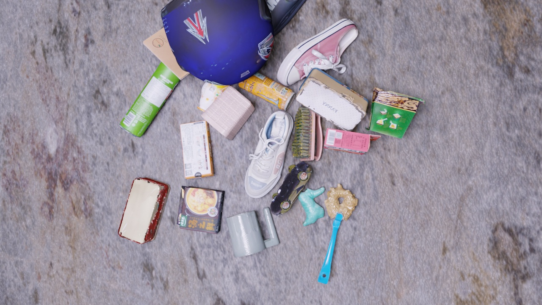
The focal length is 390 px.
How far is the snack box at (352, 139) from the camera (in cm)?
96.0
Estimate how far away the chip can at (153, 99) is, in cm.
106.2
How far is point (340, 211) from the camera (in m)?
0.96
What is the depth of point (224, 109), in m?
0.98
